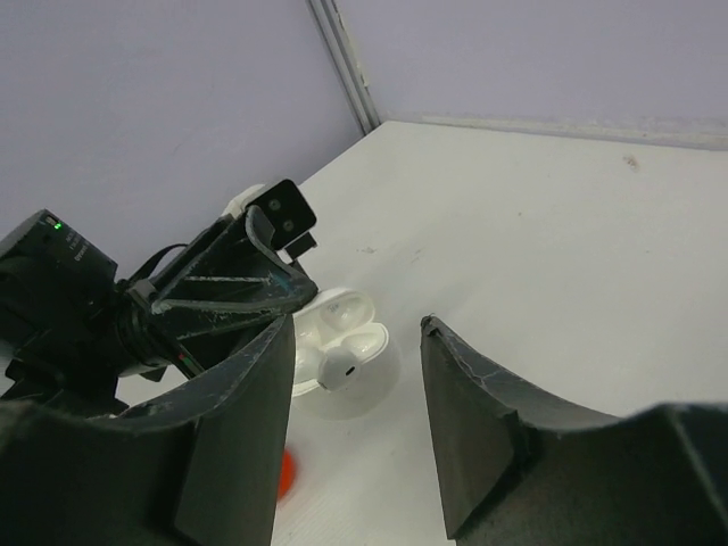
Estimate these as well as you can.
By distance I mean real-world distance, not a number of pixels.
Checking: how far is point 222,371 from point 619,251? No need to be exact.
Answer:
Best guess: 38 centimetres.
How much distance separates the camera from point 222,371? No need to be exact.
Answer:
About 10 centimetres from the camera.
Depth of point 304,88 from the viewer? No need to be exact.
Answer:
Approximately 74 centimetres.
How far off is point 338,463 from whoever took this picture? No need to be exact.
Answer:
Maybe 33 centimetres.
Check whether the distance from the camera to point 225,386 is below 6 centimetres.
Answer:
nope
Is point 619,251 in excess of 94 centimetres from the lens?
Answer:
nope
